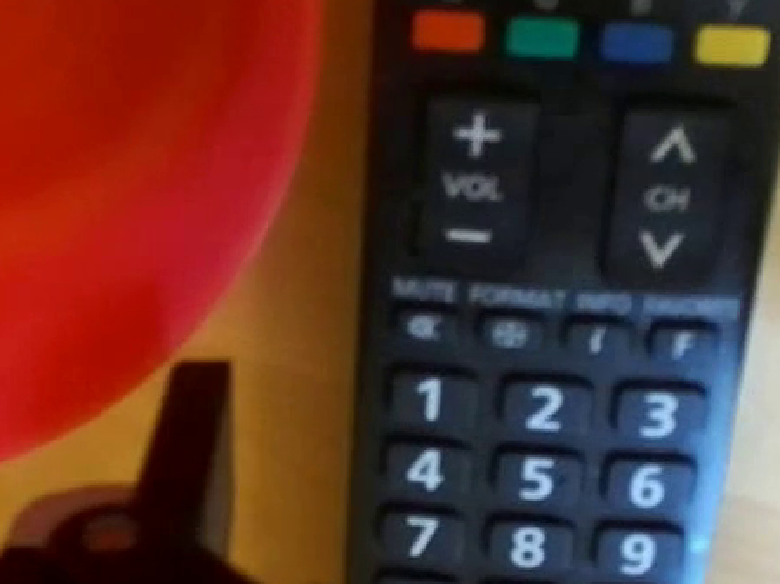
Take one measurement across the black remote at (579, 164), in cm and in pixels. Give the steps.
True size ≈ 4.8 cm
Edges: (368, 153), (776, 176)
Size in pixels = √((776 − 368)² + (176 − 153)²) = 409 px
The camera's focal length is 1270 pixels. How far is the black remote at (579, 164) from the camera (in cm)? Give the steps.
Depth = focal length × true size / size in pixels = 1270 × 4.8 / 409 = 14.9 cm
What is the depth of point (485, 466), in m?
0.167
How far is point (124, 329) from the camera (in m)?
0.151
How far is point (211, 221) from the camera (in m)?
0.150
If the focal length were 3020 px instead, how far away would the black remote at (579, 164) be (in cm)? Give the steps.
Depth = focal length × true size / size in pixels = 3020 × 4.8 / 409 = 35.4 cm
